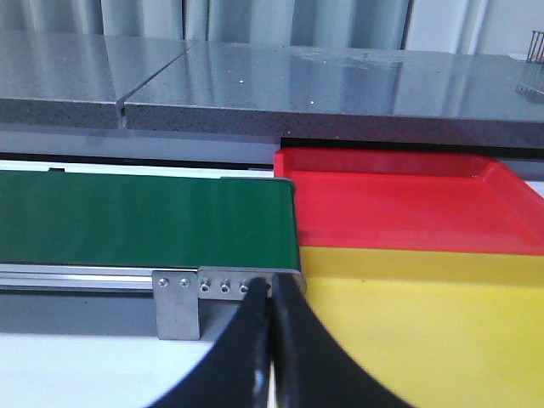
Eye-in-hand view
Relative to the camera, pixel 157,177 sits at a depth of 0.436 metres.
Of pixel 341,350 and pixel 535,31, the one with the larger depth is pixel 535,31.
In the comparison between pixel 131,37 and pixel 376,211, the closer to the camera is pixel 376,211.
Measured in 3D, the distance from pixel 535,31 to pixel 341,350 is 1.284 metres.
